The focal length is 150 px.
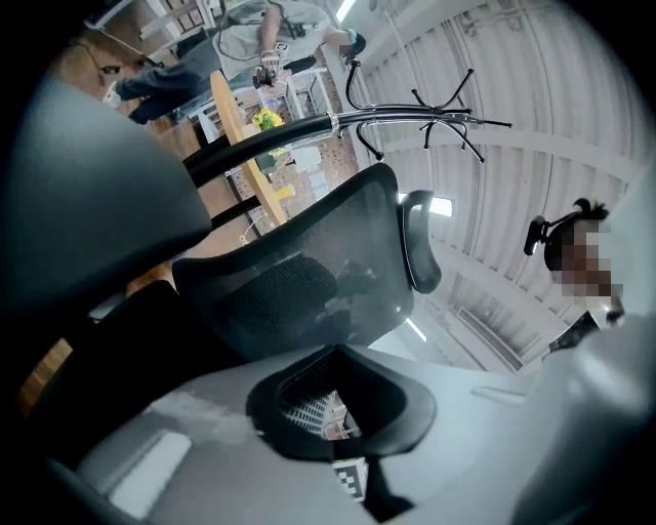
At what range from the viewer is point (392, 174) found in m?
0.333

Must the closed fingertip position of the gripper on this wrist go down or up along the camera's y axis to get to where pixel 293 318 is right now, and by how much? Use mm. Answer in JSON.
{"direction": "down", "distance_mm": 59}

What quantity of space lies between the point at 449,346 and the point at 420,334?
0.607 metres

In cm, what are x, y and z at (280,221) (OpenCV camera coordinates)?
(-19.8, -17.0, 57.9)

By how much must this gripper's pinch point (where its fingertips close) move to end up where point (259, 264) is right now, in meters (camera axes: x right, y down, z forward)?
(-0.127, -0.056, 0.137)

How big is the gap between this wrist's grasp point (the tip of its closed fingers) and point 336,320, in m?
0.277

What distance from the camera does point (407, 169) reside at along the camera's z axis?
74.74 inches

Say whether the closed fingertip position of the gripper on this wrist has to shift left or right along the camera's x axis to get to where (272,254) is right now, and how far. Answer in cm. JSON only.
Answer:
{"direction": "left", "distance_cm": 10.8}

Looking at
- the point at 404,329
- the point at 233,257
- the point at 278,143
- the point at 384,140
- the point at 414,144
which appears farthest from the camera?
the point at 404,329

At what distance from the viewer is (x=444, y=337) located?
7.840 ft

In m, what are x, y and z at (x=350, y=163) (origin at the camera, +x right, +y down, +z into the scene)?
(0.316, -1.685, 2.282)

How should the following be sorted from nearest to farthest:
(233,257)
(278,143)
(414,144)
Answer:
(233,257) < (278,143) < (414,144)

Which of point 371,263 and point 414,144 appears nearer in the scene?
point 371,263

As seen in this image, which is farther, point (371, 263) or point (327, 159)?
point (327, 159)

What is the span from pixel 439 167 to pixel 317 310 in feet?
7.622

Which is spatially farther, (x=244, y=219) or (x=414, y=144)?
(x=244, y=219)

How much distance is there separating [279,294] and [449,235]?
97.61 inches

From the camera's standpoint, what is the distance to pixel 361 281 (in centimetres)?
38.3

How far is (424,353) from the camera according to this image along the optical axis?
302.7cm

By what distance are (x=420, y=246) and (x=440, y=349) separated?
356.2 centimetres

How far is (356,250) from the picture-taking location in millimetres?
351

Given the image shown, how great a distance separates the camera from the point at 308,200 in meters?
2.311

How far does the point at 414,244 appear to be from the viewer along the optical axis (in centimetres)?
44.3

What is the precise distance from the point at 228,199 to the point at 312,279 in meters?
2.073

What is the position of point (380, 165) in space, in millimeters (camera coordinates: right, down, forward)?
(115, -230, 312)

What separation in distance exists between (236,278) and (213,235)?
1433mm

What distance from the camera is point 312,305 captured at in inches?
12.79
